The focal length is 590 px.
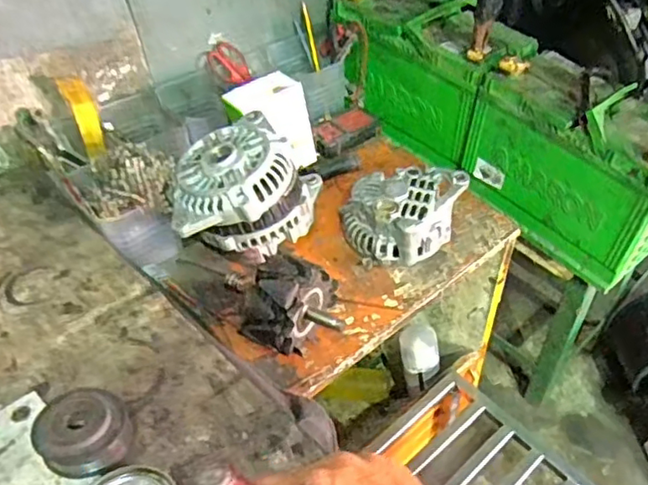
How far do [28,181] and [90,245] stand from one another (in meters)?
0.148

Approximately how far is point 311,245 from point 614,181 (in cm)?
40.4

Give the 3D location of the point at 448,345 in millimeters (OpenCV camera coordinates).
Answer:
(239, 196, 1078)

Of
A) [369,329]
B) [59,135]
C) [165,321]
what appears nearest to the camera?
[165,321]

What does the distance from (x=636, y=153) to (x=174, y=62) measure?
2.109 ft

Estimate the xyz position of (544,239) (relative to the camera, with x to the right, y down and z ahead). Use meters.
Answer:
(0.337, -0.005, 0.858)

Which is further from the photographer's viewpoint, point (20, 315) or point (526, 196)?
point (526, 196)

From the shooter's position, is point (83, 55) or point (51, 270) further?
point (83, 55)

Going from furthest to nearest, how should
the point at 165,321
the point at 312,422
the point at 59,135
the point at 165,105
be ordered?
the point at 165,105 > the point at 59,135 > the point at 165,321 > the point at 312,422

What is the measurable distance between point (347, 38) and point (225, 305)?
1.502 ft

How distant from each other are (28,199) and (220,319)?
0.264 metres

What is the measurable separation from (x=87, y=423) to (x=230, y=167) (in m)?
0.307

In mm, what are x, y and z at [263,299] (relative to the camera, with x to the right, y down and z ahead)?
(-56, 60, 617)

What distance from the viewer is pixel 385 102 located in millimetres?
1010

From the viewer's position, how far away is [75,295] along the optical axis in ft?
2.167

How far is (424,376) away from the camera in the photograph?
1020 mm

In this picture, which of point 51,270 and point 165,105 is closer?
point 51,270

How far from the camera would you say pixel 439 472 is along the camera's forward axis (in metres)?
1.053

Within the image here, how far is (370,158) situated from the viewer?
0.933 m

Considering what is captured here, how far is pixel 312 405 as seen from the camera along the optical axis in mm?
575

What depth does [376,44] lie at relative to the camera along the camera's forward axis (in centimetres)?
95.9

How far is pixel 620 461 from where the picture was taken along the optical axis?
39.72 inches

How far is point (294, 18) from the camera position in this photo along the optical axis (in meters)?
0.995
